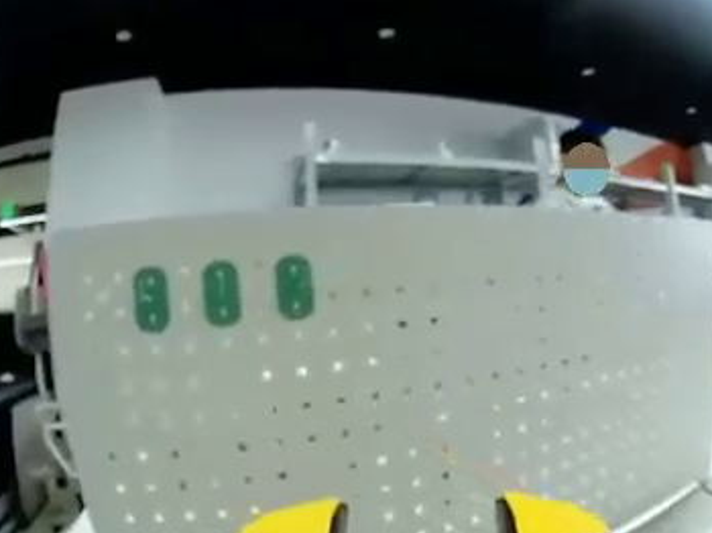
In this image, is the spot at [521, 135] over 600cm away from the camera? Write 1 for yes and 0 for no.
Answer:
0
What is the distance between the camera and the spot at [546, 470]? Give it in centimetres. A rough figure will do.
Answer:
Roughly 34cm.
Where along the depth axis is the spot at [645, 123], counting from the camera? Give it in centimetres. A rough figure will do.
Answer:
Roughly 340cm.
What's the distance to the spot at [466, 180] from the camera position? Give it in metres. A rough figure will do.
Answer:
Roughly 2.81m.
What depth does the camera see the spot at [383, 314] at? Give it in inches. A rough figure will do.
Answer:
Roughly 12in.
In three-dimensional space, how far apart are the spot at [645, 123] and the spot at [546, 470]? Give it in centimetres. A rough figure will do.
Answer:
Roughly 437cm.
